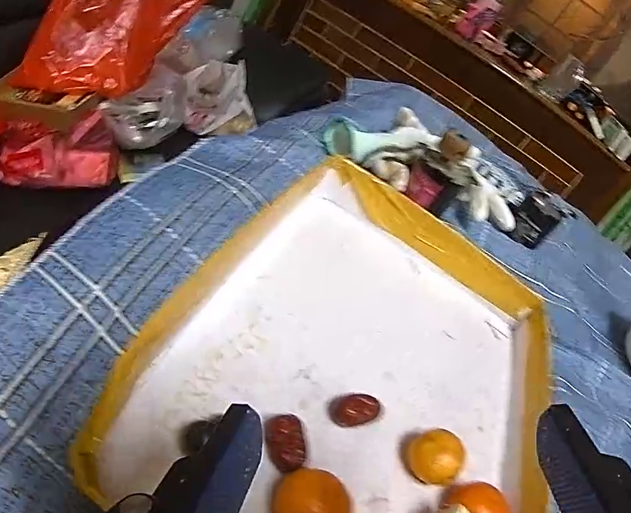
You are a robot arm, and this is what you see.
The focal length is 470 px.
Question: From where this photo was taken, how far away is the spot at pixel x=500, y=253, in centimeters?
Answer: 48.1 cm or so.

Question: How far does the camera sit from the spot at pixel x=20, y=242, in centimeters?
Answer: Roughly 58.7 cm.

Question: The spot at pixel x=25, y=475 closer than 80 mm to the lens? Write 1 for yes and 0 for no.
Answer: 0

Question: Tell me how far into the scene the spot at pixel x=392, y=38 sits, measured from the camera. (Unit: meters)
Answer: I'd estimate 1.195 m.

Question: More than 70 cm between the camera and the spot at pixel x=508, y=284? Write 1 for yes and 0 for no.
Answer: 0

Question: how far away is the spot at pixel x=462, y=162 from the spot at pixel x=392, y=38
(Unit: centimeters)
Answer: About 88.5 cm, straight-line.

